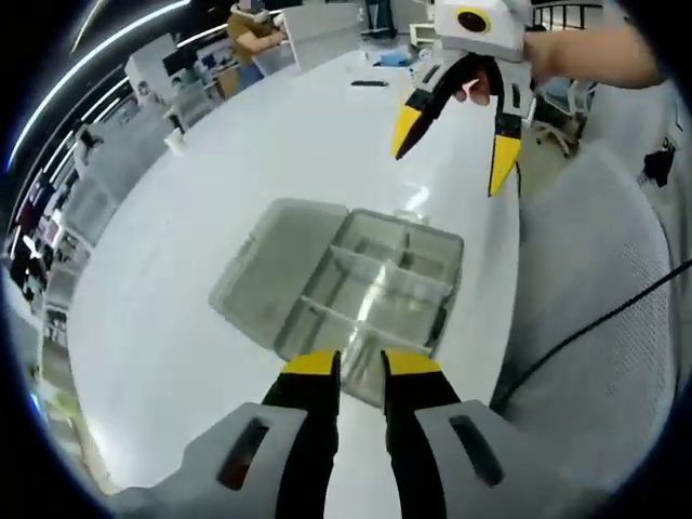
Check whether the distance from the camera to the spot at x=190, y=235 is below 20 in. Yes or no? Yes.
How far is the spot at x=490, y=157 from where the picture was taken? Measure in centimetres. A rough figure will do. 32
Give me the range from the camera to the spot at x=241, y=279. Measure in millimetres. 243
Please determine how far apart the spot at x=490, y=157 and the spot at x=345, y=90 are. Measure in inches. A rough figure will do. 19
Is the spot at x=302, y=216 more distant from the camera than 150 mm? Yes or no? Yes.
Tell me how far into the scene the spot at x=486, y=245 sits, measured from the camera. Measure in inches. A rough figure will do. 10
